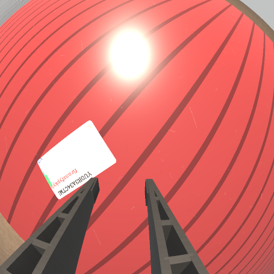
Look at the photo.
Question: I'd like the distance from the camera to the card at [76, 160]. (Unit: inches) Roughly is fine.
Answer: 5

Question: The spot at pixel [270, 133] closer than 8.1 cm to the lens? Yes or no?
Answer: No.

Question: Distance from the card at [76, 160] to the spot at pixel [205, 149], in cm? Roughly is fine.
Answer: 15

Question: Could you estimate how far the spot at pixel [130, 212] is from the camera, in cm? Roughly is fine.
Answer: 13

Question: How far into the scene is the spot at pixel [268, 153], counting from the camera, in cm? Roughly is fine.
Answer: 15

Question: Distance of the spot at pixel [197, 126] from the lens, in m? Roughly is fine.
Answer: 0.14

